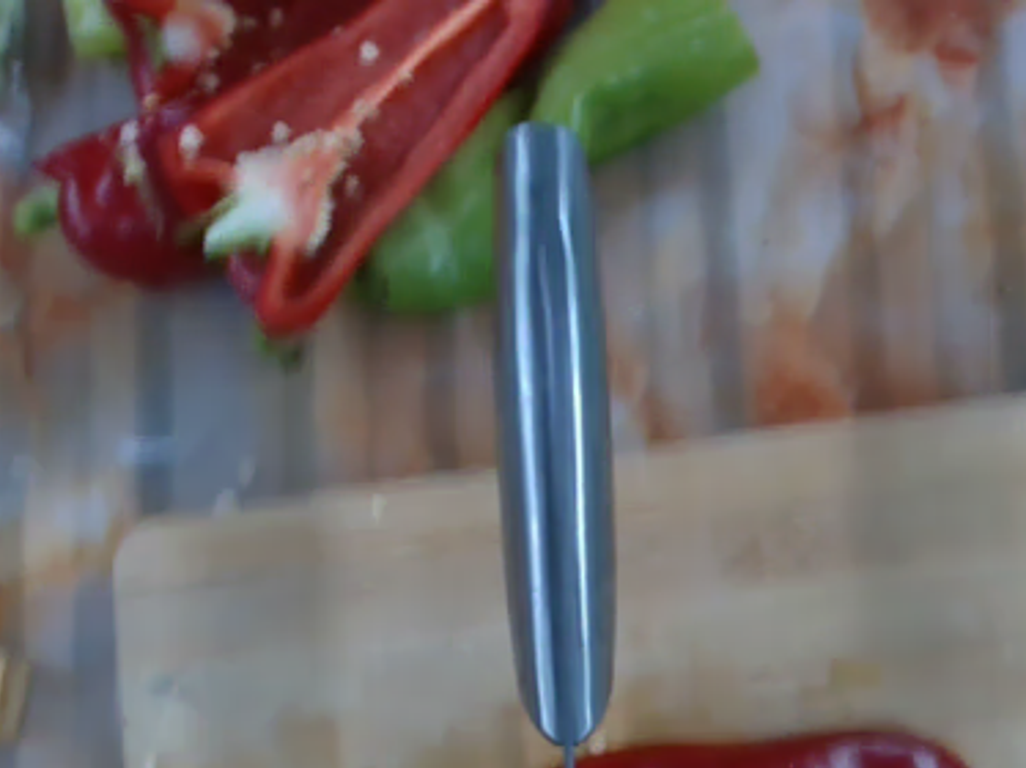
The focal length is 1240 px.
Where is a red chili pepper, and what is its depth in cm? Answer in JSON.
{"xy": [319, 146], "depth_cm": 30.7}
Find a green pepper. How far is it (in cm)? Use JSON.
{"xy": [648, 64], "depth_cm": 32.6}
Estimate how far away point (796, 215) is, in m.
0.350
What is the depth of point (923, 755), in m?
0.299
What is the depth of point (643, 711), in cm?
31.3
